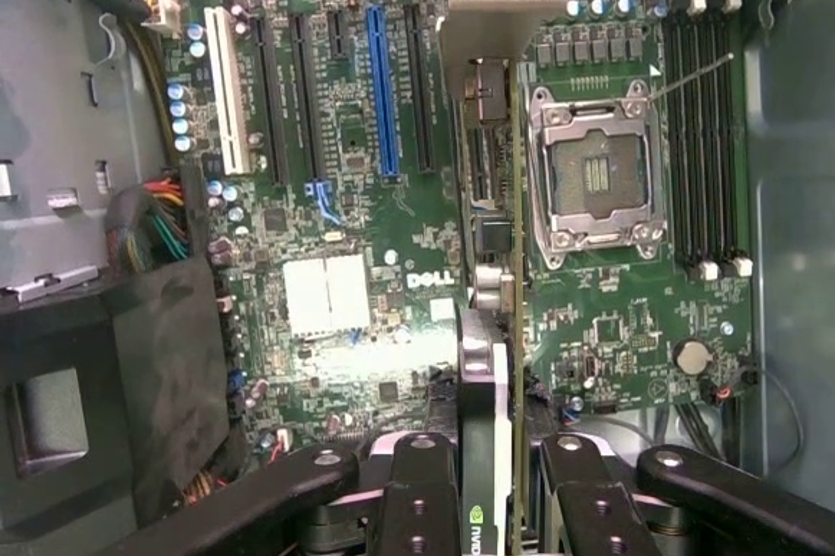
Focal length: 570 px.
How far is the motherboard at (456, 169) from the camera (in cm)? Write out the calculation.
True size ≈ 30.2 cm
Endpoints: (207, 202), (743, 133)
Size in pixels = √((743 - 207)² + (202 - 133)²) = 540 px
Distance = focal length · true size / size in pixels = 570 · 30.2 / 540 = 31.9 cm
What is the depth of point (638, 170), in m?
0.32
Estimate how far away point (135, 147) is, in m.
0.28
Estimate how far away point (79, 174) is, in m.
0.23
